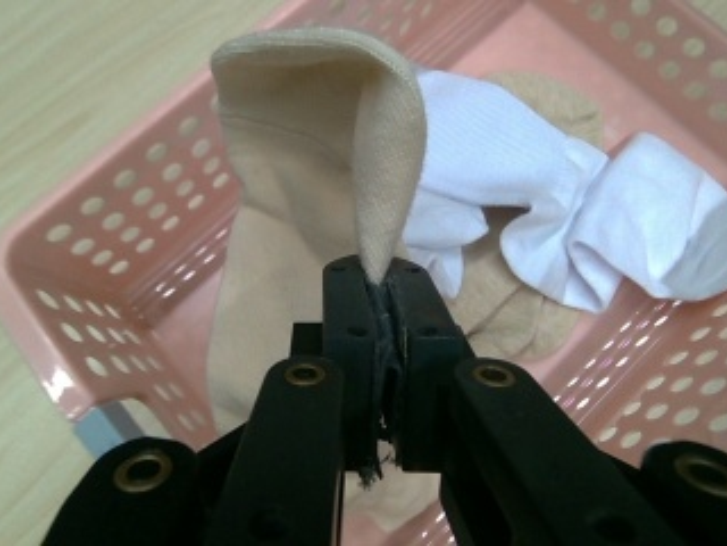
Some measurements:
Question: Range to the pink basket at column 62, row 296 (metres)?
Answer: 0.174 metres

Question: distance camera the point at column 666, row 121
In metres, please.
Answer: 0.263 metres

